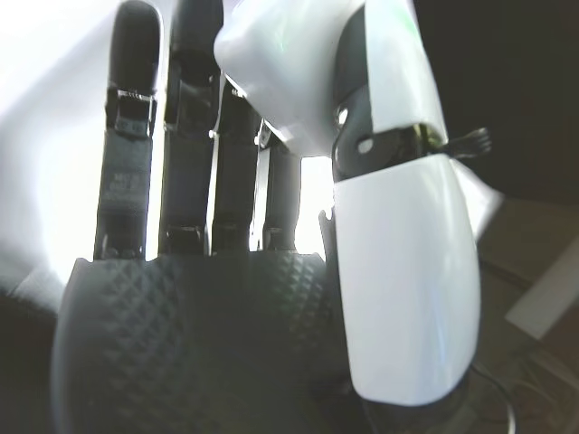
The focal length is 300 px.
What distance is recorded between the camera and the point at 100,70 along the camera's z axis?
1.095ft

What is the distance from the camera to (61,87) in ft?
1.040
